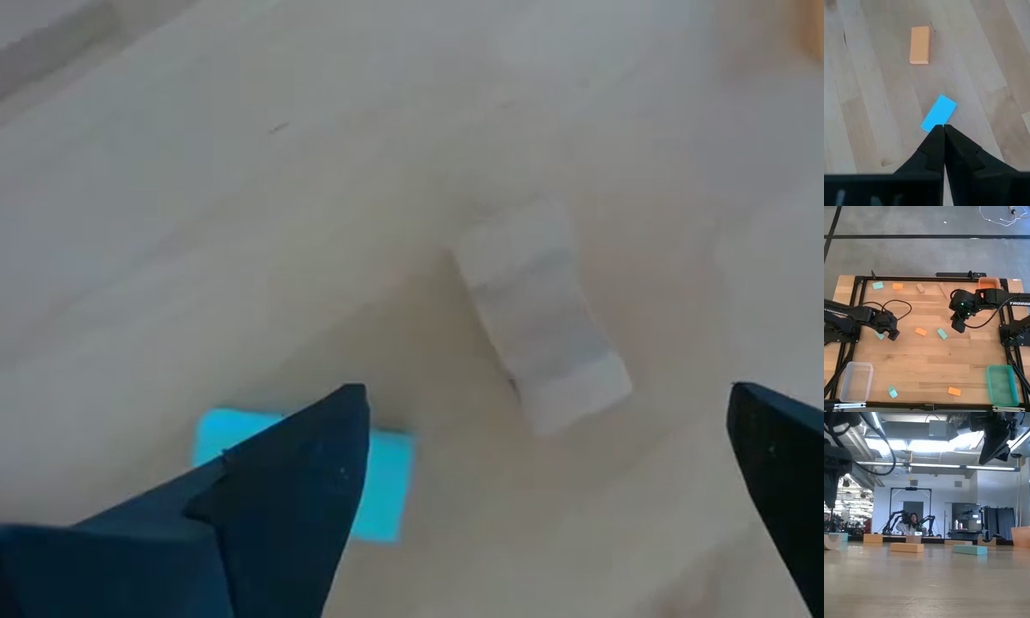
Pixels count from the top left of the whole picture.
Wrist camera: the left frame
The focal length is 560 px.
Prompt: What 3D move, in the hand's own frame, puts the fingertips on the teal block @ column 385, row 487?
Response: 0.042 m to the left, 0.050 m down, 0.042 m forward.

Prompt: Distance, please: fingertips to the pale arched wood block @ column 543, row 335.
Response: 0.069 m.

